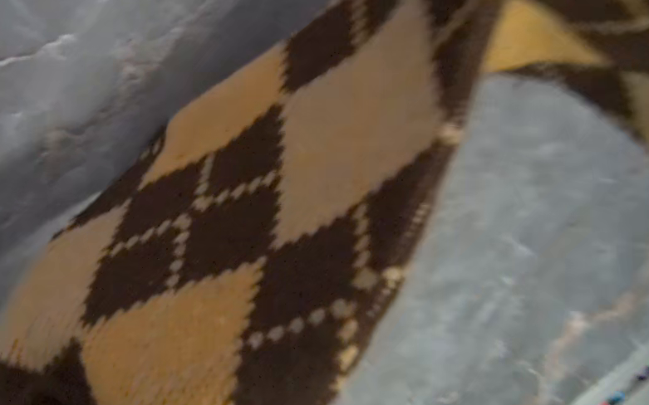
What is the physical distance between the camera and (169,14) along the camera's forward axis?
13.4 cm

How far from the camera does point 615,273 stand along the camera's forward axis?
0.247 metres

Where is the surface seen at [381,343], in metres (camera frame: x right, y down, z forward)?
(0.016, 0.043, 0.191)

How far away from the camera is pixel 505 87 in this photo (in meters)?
0.199

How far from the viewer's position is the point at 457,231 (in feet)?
0.654

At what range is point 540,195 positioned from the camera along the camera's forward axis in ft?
0.712

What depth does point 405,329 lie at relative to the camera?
19.6 cm

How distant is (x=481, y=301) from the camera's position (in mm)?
212

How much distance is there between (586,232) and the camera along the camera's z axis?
233mm

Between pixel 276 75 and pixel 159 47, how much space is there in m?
0.032

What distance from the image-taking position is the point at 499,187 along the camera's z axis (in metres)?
0.206

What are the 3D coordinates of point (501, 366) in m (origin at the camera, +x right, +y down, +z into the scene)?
(0.060, 0.055, 0.224)

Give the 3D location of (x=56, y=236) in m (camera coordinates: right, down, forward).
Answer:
(-0.065, 0.008, 0.126)
